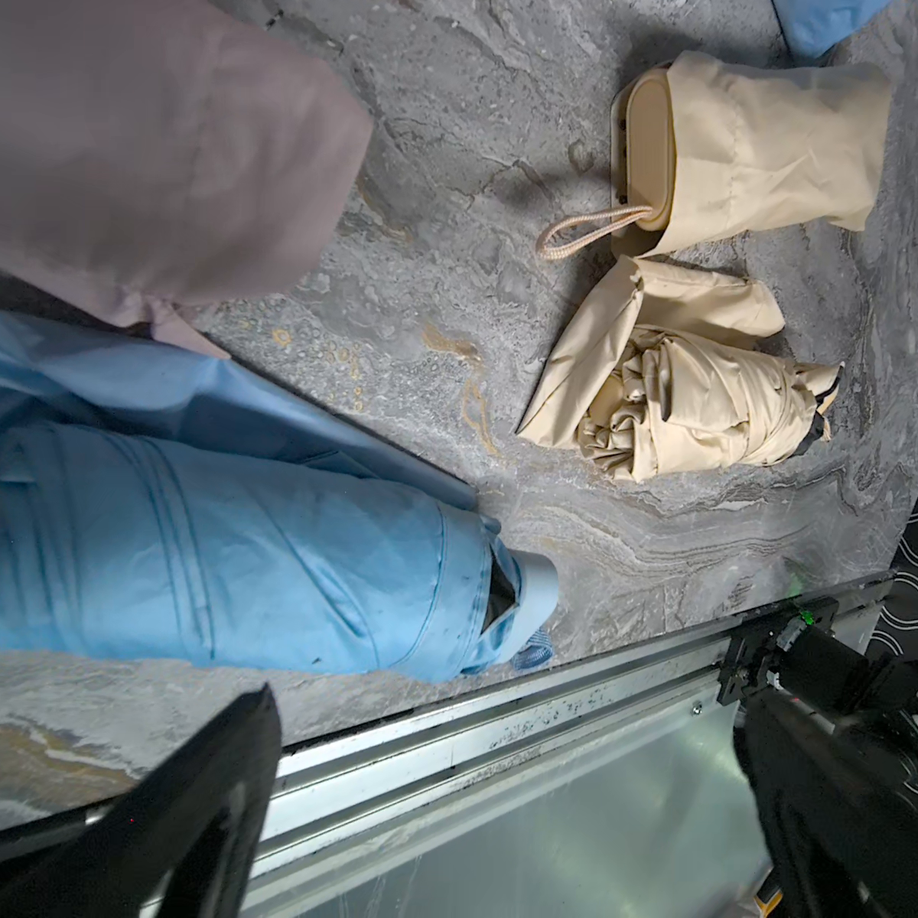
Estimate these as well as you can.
To start with the rightmost of the two items in the image, which should the arm pick up, the crinkled light blue umbrella near (x=205, y=555) or the cream sleeve near (x=768, y=142)?
the cream sleeve
If the image were spun half a turn in its own plane, would the bare cream umbrella near (x=689, y=405) lie to the left or right of the crinkled light blue umbrella near (x=205, y=555)?
left
If the gripper moves left in the camera's view, relative to the bare cream umbrella near (x=689, y=405) is it heading toward it or away from it?
away from it
Were both items moved onto the same ray from the camera without changing their distances, which would be the occluded one, the cream sleeve near (x=768, y=142) or the crinkled light blue umbrella near (x=205, y=555)?
the cream sleeve
